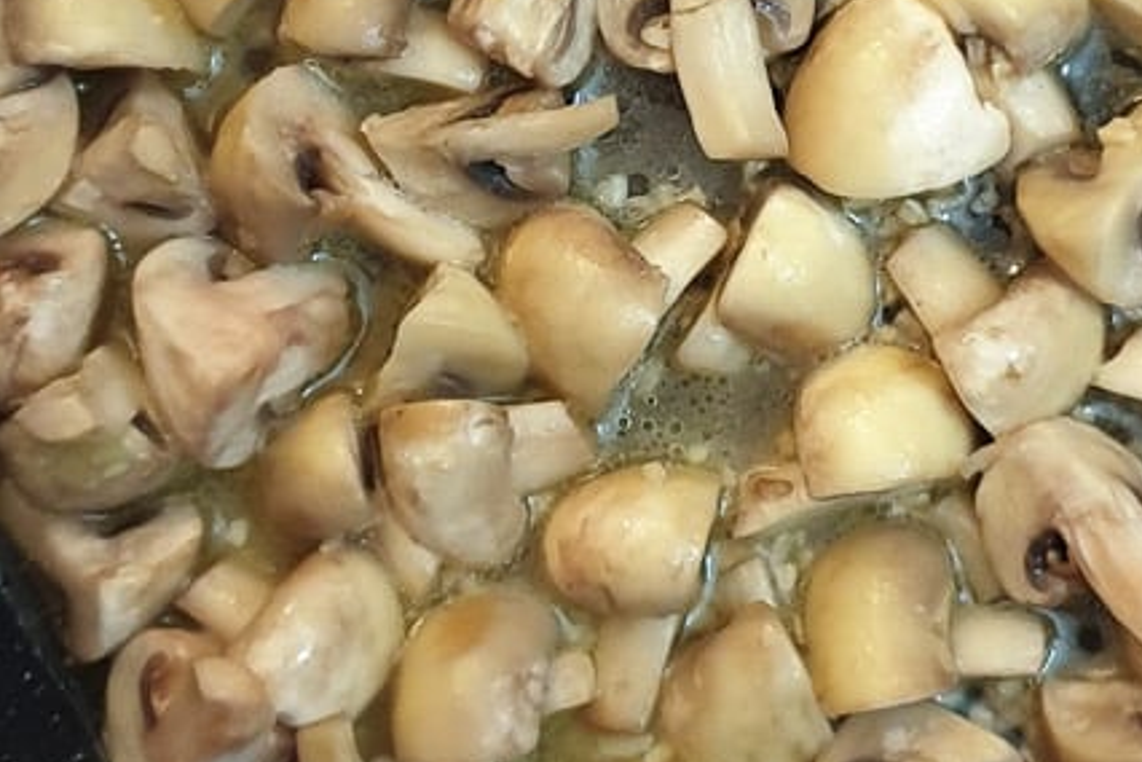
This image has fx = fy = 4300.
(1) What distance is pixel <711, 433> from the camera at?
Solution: 495 millimetres
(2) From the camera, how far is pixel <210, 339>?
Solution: 478 millimetres
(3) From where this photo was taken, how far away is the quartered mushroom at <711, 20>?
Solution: 486 millimetres
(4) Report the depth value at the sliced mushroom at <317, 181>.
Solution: 485 millimetres
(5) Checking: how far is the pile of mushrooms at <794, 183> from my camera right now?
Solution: 493 millimetres
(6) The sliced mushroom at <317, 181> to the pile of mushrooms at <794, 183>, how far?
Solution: 54 millimetres
